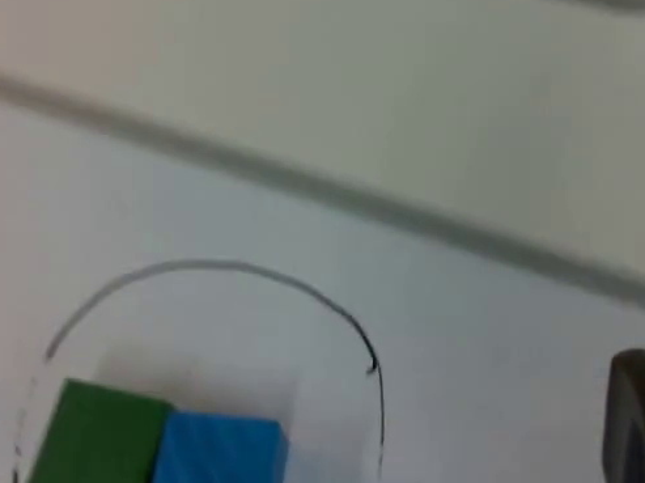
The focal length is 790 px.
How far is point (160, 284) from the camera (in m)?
0.423
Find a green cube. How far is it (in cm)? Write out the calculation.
Position in the image: (105, 431)
Edge pixels: (48, 430), (156, 455)
Size in pixels = √((156 - 48)² + (455 - 430)²) = 111 px
Real size ≈ 4.8 cm
Depth = focal length × real size / size in pixels = 790 × 4.8 / 111 = 34.2 cm
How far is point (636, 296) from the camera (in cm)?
41.9
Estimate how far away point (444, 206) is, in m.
0.445
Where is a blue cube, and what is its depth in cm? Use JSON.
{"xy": [203, 449], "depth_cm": 33.6}
